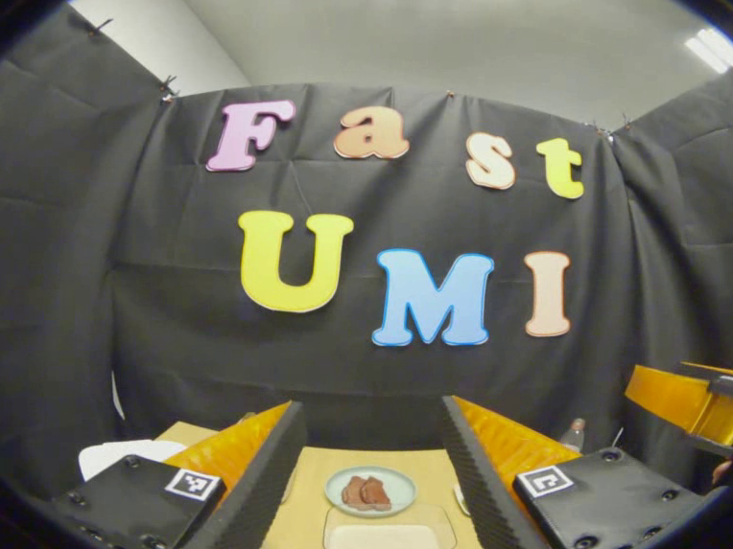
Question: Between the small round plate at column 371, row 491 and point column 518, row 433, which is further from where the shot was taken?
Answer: Looks like the small round plate at column 371, row 491.

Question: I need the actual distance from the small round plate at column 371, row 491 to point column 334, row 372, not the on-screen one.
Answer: I'd say 353 mm.

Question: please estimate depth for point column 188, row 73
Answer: I'd estimate 1246 mm.

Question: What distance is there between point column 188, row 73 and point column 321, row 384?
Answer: roughly 2054 mm

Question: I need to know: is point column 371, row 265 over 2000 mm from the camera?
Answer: No

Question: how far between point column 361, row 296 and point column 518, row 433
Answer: It's about 651 mm.

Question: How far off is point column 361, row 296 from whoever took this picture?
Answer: 742 mm or so.

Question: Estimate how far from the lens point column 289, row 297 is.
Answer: 735 mm or so.

